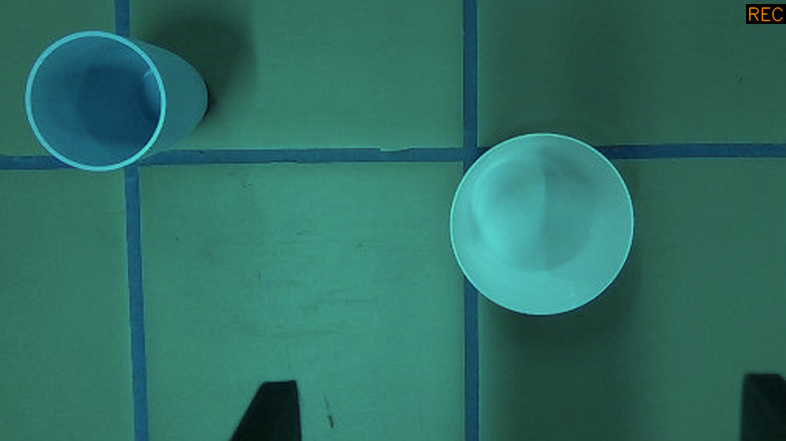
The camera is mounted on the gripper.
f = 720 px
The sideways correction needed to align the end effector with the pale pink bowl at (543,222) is 4.4 centimeters right.
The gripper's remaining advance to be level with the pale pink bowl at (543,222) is 34.6 centimeters.
